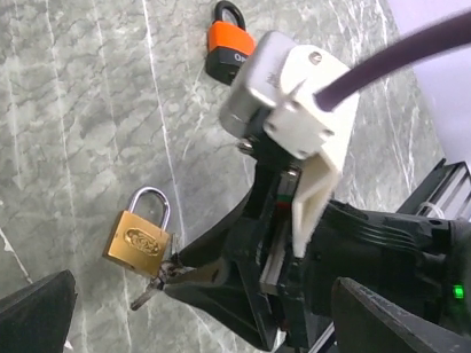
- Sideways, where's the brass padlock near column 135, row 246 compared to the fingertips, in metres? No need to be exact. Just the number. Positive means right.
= -0.05
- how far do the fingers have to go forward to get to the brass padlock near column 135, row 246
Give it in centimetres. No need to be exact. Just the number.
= 9
